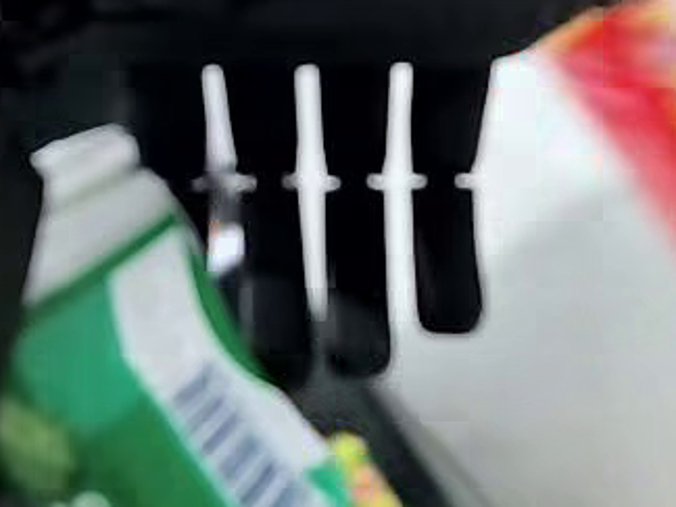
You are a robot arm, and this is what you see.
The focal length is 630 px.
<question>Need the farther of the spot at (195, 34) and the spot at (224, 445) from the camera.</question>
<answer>The spot at (224, 445).</answer>
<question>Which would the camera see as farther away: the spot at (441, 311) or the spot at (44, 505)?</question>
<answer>The spot at (441, 311).</answer>
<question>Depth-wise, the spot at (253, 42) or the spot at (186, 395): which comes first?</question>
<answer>The spot at (253, 42).</answer>
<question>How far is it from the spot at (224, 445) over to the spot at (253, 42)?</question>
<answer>6 cm.</answer>
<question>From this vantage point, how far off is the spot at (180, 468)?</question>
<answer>10 cm.</answer>
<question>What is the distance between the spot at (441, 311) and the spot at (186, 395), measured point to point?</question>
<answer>5 cm.</answer>
